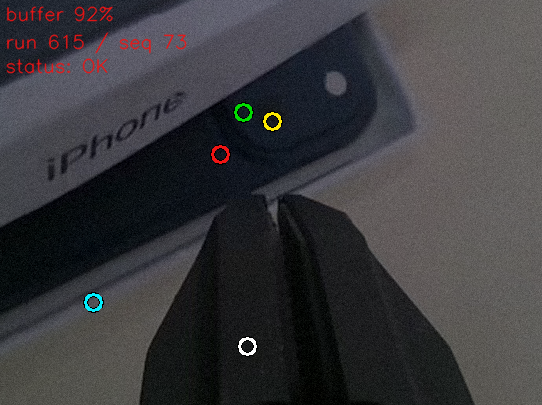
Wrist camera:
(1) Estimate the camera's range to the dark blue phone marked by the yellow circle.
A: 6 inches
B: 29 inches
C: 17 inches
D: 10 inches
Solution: A
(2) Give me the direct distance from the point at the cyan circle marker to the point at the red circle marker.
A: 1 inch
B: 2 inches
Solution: B
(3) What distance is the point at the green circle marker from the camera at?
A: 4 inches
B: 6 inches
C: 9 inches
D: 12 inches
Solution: B
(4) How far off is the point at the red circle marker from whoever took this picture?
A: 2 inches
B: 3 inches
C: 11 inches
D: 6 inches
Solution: D
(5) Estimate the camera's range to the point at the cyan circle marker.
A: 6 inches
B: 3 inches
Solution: A
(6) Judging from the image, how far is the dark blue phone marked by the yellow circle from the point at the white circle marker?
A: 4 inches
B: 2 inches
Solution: A
